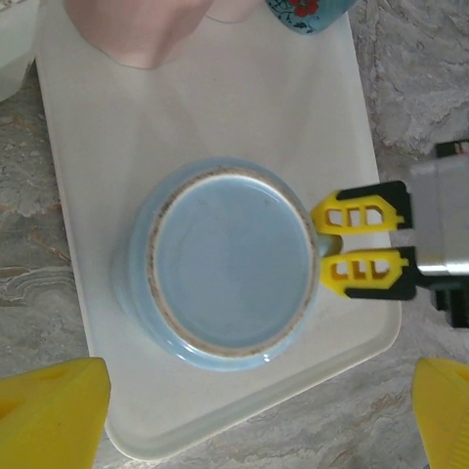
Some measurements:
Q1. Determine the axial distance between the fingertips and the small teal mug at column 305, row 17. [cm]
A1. Approximately 29 centimetres.

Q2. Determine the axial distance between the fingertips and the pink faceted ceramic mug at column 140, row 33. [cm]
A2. Approximately 18 centimetres.

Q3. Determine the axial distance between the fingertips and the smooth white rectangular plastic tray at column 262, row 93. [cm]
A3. Approximately 26 centimetres.

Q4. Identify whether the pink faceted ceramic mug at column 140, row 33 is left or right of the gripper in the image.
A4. Left.

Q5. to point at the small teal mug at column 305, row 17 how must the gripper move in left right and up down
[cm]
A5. Right 4 centimetres and up 10 centimetres.

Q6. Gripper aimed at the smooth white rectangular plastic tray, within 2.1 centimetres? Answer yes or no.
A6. No.

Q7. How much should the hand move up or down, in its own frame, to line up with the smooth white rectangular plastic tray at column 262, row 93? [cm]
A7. Up 4 centimetres.

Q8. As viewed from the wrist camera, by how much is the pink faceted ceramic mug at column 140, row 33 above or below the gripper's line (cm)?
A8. Up 8 centimetres.

